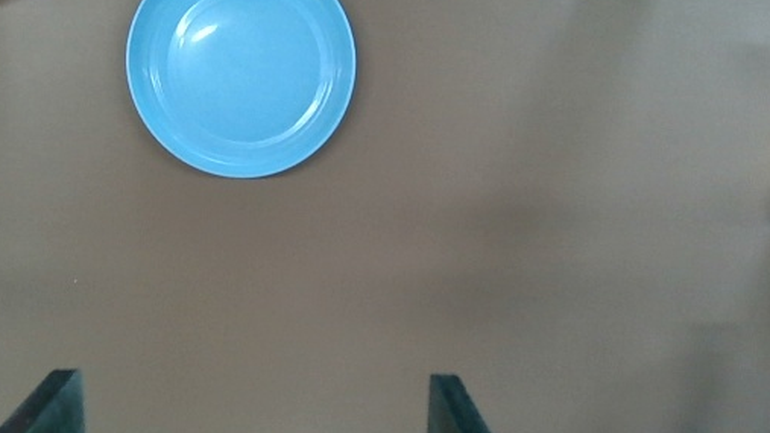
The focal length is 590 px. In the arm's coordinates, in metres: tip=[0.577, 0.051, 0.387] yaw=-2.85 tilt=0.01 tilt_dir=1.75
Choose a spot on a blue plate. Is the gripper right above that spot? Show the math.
Blue plate: at (240, 41)
Where the gripper would land: (284, 185)
Gap right in the image ≈ -0.038 m
Gap up in the image ≈ 0.131 m
Image right, in the arm's axes = (cos(yaw), sin(yaw)) = (cos(-2.85), sin(-2.85)) = (-0.958, -0.287)
Image up, in the arm's axes = (-sin(yaw), cos(yaw)) = (0.287, -0.958)
Move = gap right × image right + gap up × image up = -0.038 × (-0.958, -0.287) + 0.131 × (0.287, -0.958) = (0.074, -0.115) m
Goal = tip + move = (0.577, 0.051) + (0.074, -0.115) = (0.651, -0.064) m
Distance to move = √(0.074² + (-0.115)²) = 0.137 m
Lined up (within 0.02 m)? 0.137 ≥ 0.02, so no
